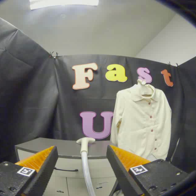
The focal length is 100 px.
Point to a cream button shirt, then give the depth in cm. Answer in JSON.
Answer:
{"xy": [143, 122], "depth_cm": 54.4}

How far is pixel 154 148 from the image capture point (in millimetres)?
490

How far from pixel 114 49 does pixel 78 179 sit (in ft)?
9.066

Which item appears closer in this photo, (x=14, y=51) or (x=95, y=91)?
(x=14, y=51)

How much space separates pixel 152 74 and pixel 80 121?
3.429ft

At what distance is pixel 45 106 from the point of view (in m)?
0.705

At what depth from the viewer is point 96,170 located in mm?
314

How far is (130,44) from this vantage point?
6.910ft

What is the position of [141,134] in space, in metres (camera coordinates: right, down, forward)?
(0.263, 0.234, 0.513)

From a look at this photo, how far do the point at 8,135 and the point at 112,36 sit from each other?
8.288 feet

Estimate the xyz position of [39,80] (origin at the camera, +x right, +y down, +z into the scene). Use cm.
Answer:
(-48.2, -18.2, 72.6)

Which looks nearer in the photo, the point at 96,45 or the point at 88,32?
the point at 88,32

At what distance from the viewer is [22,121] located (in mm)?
512

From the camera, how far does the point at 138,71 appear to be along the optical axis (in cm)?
107.8

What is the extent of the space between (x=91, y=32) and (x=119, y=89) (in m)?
1.662

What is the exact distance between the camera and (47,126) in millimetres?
679

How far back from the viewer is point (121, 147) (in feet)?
1.584

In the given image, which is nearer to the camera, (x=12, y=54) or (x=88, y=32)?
(x=12, y=54)

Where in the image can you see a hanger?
[141,83]
